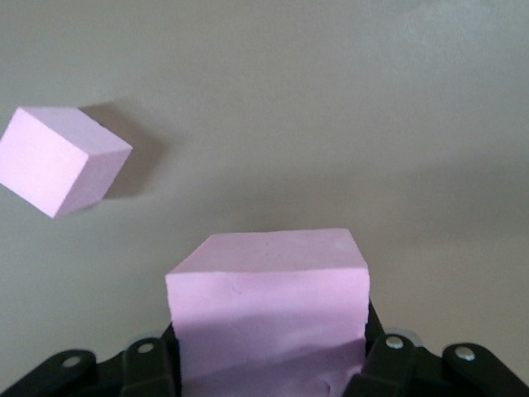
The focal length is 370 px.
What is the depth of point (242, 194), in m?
0.320
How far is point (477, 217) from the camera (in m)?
0.304
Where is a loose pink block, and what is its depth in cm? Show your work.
Location: (58, 173)
Edge pixels: (28, 201), (86, 114)
Apparent size = √((86 - 28)² + (201 - 114)²) = 105 px
True size ≈ 8.3 cm
Distance = focal length × true size / apparent size = 370 × 8.3 / 105 = 29.2 cm
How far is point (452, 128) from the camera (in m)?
0.294
